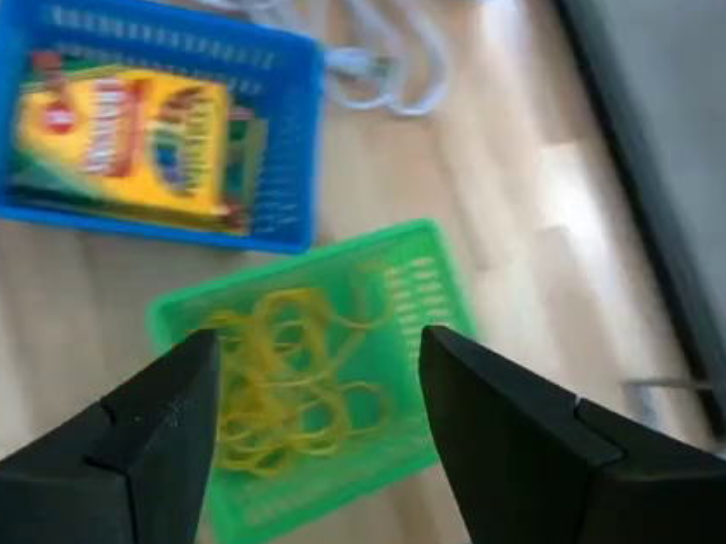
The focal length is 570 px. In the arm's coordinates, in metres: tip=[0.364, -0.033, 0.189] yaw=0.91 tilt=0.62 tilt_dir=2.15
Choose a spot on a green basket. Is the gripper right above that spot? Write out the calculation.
Green basket: pixel (260, 508)
Where the gripper would land: (215, 379)
Offset right in the picture ≈ 0.018 m
Offset up in the picture ≈ -0.059 m
Picture right, in the arm's axes = (cos(yaw), sin(yaw)) = (cos(0.91), sin(0.91)) = (0.614, 0.790)
Picture up, in the arm's axes = (-sin(yaw), cos(yaw)) = (-0.790, 0.614)
Move = offset right * picture right + offset up * picture up = 0.018 * (0.614, 0.790) + (-0.059) * (-0.790, 0.614) = (0.058, -0.022) m
Target = tip + move = (0.364, -0.033) + (0.058, -0.022) = (0.422, -0.055) m
Distance to move = sqrt(0.058^2 + (-0.022)^2) = 0.062 m
Lined up (within 0.02 m)? 0.062 >= 0.02, so no
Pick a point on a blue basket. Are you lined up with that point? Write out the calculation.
Blue basket: pixel (106, 26)
Where the gripper would land: (215, 379)
Offset right in the picture ≈ -0.063 m
Offset up in the picture ≈ 0.165 m
Picture right, in the arm's axes = (cos(yaw), sin(yaw)) = (cos(0.91), sin(0.91)) = (0.614, 0.790)
Picture up, in the arm's axes = (-sin(yaw), cos(yaw)) = (-0.790, 0.614)
Move = offset right * picture right + offset up * picture up = -0.063 * (0.614, 0.790) + 0.165 * (-0.790, 0.614) = (-0.169, 0.052) m
Target = tip + move = (0.364, -0.033) + (-0.169, 0.052) = (0.195, 0.019) m
Distance to move = sqrt((-0.169)^2 + 0.052^2) = 0.177 m
Lined up (within 0.02 m)? 0.177 >= 0.02, so no
